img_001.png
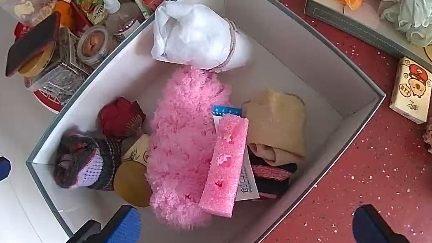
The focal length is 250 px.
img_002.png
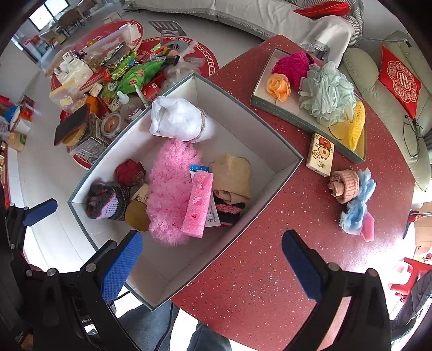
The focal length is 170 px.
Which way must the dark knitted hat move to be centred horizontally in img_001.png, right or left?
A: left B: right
B
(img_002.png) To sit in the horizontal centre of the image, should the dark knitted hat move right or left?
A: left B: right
B
